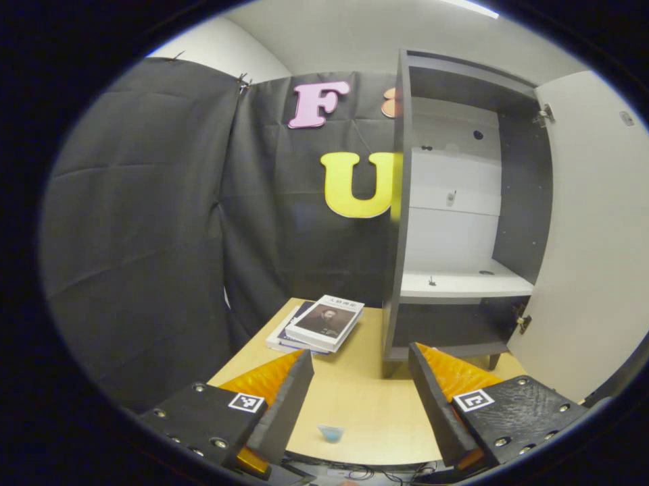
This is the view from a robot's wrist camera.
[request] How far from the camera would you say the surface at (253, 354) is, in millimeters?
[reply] Around 641 millimeters.
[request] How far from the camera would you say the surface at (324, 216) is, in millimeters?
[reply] Around 962 millimeters.
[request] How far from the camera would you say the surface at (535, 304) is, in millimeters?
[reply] Around 308 millimeters.
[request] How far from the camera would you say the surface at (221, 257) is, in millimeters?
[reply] Around 1005 millimeters.
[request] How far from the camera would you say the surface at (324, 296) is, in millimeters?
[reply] Around 871 millimeters.
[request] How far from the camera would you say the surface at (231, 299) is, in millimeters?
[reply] Around 1092 millimeters.
